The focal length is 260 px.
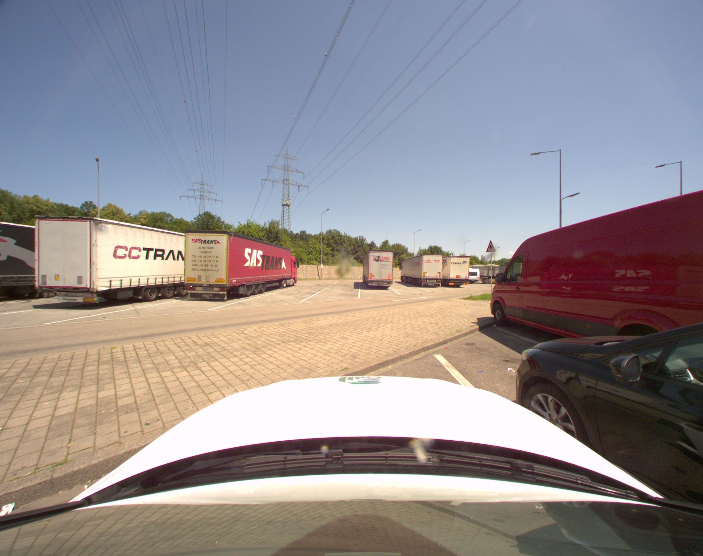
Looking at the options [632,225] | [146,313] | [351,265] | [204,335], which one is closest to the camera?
[632,225]

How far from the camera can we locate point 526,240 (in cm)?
680

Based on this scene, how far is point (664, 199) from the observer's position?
350cm

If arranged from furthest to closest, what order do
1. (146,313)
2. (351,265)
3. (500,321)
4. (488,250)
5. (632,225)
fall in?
1. (351,265)
2. (488,250)
3. (146,313)
4. (500,321)
5. (632,225)

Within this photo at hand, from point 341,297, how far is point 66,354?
48.3 feet

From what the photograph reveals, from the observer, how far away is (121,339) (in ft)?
20.6

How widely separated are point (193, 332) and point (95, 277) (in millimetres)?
8571

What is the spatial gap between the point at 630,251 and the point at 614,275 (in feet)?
1.40

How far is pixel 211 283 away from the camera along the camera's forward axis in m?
15.2

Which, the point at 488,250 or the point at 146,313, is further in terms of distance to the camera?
the point at 488,250

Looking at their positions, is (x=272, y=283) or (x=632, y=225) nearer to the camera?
(x=632, y=225)

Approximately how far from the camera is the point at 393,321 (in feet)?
26.6

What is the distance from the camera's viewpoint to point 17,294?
15047mm

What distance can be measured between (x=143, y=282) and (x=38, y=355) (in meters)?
11.2

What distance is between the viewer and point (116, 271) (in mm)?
12502

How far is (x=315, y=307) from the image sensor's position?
12986 mm

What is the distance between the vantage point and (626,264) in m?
3.93

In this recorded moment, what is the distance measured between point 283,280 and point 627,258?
2489cm

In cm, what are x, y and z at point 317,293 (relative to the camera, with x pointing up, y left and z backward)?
(-138, 316, -2153)

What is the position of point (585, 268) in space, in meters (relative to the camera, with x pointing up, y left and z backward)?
(0.14, -4.11, -4.71)

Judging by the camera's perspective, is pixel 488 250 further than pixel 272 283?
No

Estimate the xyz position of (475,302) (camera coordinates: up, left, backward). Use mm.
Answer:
(-1316, -6081, -13499)

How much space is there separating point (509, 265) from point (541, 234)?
1.49 meters
